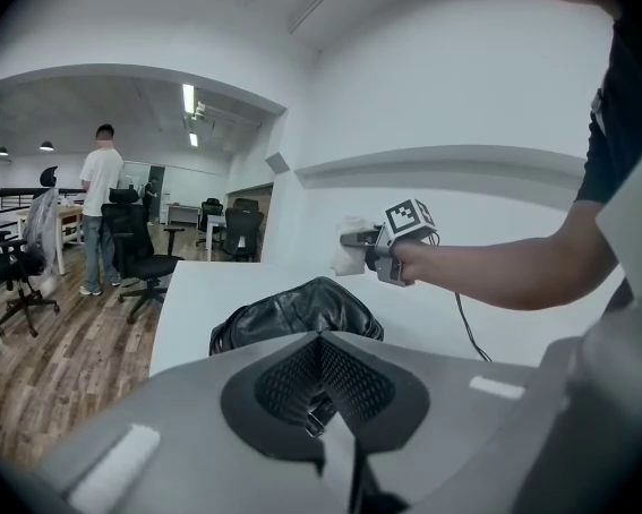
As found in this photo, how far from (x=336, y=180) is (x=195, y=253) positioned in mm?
3126

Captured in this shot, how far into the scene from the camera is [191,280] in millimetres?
551

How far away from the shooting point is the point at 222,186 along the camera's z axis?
5110mm

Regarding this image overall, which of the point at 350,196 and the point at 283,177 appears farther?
the point at 283,177

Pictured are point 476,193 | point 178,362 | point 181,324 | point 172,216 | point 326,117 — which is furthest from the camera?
point 172,216

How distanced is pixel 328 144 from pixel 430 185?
0.81 meters

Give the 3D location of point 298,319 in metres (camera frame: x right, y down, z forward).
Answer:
(-0.052, 0.146, 0.383)

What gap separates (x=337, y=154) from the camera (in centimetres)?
107.0

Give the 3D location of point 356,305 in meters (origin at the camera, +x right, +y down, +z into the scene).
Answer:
(0.074, 0.103, 0.354)

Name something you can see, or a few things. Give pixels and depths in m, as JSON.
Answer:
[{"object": "domed backpack", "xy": [296, 314], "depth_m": 0.400}]

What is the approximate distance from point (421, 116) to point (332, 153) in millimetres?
655

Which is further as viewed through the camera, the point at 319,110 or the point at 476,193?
the point at 319,110

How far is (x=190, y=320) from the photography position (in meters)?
0.36

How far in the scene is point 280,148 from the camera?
4.708 ft

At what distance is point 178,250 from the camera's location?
2854 millimetres

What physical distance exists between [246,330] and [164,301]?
29.8cm

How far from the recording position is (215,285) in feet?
1.84

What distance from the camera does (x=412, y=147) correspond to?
0.67 meters
